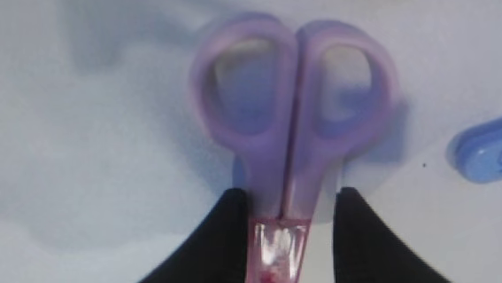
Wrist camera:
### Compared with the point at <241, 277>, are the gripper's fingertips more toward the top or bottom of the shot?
top

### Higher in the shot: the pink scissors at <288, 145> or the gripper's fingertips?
the pink scissors at <288, 145>

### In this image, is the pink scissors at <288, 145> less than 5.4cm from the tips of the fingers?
yes

